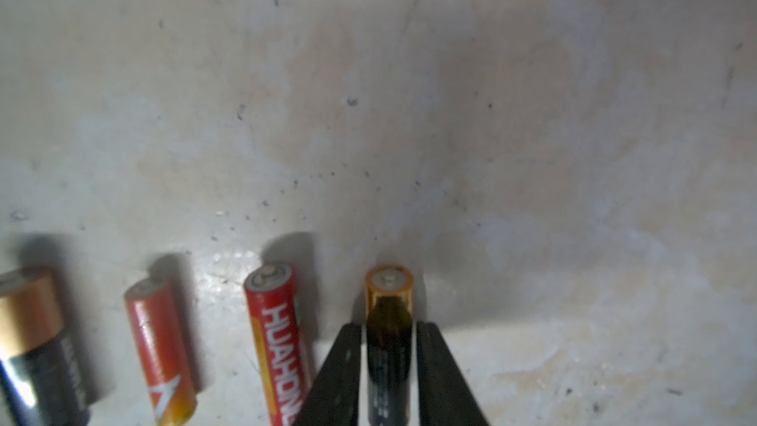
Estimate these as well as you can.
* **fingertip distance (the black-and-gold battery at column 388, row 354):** 1.0 centimeters
